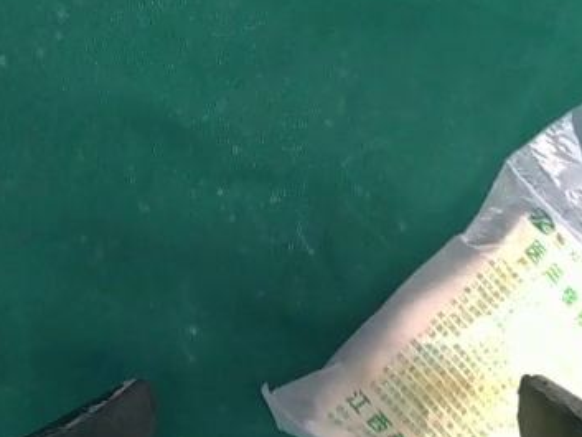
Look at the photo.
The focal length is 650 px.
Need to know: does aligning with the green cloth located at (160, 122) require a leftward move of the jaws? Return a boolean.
True
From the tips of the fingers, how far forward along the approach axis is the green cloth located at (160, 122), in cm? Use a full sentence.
For the fingertips to be even with the green cloth located at (160, 122), the arm must advance 6 centimetres.
